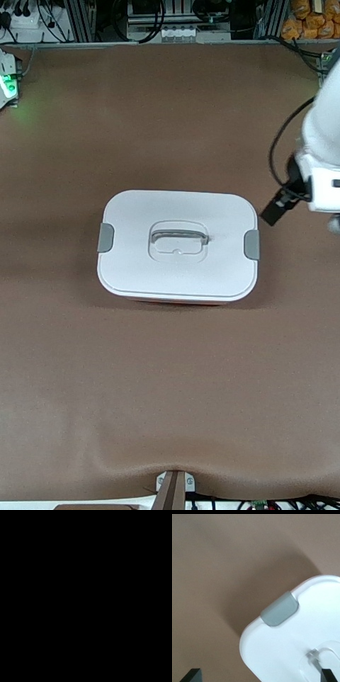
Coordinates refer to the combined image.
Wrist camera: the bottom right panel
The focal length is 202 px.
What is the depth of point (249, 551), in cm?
43.7
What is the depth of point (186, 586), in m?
0.467
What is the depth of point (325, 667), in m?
0.375
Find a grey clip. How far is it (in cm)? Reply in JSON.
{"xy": [279, 609], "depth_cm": 33.7}
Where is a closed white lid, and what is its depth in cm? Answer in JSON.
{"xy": [335, 634], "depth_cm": 35.3}
